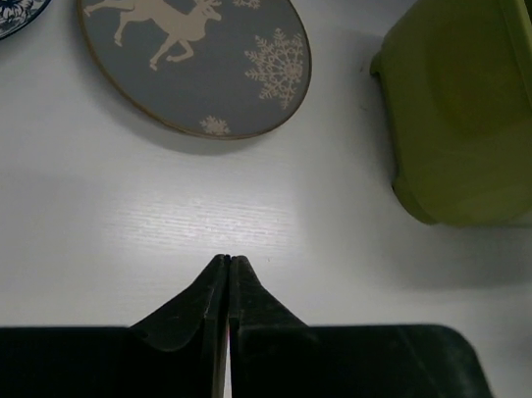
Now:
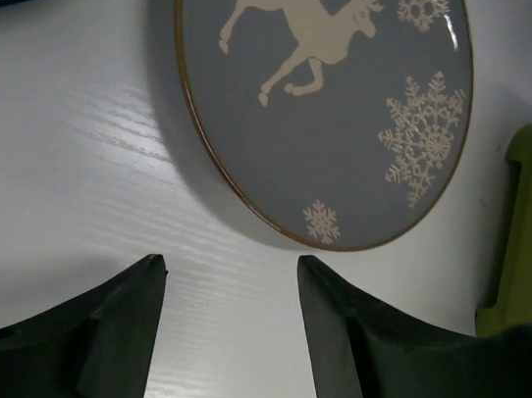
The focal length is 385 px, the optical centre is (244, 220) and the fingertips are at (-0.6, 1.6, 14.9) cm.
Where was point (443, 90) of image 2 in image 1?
[285, 37]
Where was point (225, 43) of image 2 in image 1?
[119, 41]
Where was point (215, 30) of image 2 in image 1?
[110, 36]
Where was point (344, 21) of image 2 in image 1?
[196, 16]
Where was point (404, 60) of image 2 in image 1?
[249, 27]
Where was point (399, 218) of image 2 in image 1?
[275, 116]
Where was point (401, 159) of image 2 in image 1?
[268, 84]
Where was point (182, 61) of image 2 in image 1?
[92, 52]
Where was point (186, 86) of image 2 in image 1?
[101, 68]
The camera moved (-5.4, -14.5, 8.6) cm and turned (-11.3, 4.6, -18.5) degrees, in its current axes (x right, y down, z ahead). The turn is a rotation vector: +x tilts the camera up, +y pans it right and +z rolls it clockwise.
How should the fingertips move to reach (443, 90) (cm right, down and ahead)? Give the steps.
In image 1: (285, 37)
Lens distortion: small
Corrected for the turn = (285, 37) rotated by (11.3, -4.6, 18.5) degrees = (332, -42)
Parallax in y = -42 - 90 = -132 px
Pixels from centre = -42 - 220 = -262 px
Depth = (focal length * move down - pixels from centre * move ahead) / parallax = (385 * (-14.5) - (-262) * 8.6) / (-132) = (-5582.5 - (-2253.2)) / (-132) = -3329.3 / (-132) = 25.2 cm
Right of the camera ≈ 13.2 cm
Down from the camera ≈ -8.6 cm
Offset = (right, down, depth) - fingertips = (13.2, -8.6, 25.2) - (-0.6, 1.6, 14.9) = (13.8, -10.2, 10.3) cm
Between the fingers? no
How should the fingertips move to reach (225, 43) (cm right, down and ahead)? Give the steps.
In image 1: (119, 41)
Lens distortion: small
Corrected for the turn = (119, 41) rotated by (11.3, -4.6, 18.5) degrees = (153, -110)
Parallax in y = -110 - 43 = -153 px
Pixels from centre = -110 - 220 = -330 px
Depth = (focal length * move down - pixels from centre * move ahead) / parallax = (385 * (-14.5) - (-330) * 8.6) / (-153) = (-5582.5 - (-2838)) / (-153) = -2744.5 / (-153) = 17.9 cm
Right of the camera = (x - centre x) * depth / focal length = (225 - 244) * 17.9 / 385 = -0.9 cm
Down from the camera = (y - centre y) * depth / focal length = (43 - 220) * 17.9 / 385 = -8.2 cm
Offset = (right, down, depth) - fingertips = (-0.9, -8.2, 17.9) - (-0.6, 1.6, 14.9) = (-0.3, -9.8, 3.0) cm
Between the fingers? no
